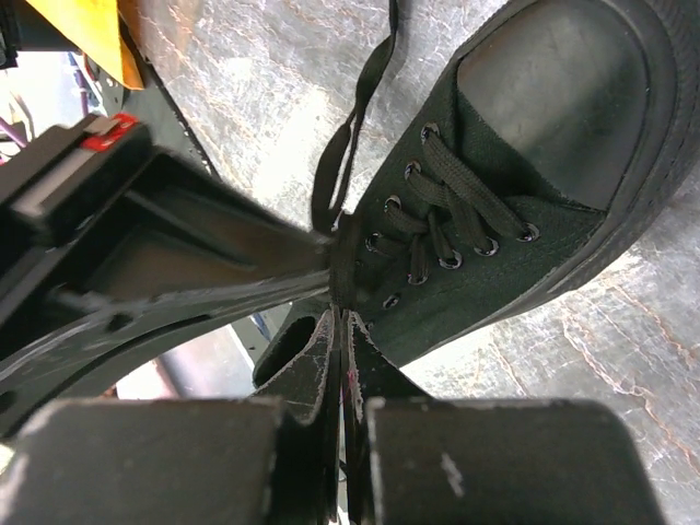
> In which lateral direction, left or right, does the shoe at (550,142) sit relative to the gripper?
right
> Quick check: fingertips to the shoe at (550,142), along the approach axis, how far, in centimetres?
about 2.3 cm
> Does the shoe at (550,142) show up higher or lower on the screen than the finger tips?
higher
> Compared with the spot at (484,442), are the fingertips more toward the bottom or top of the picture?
top
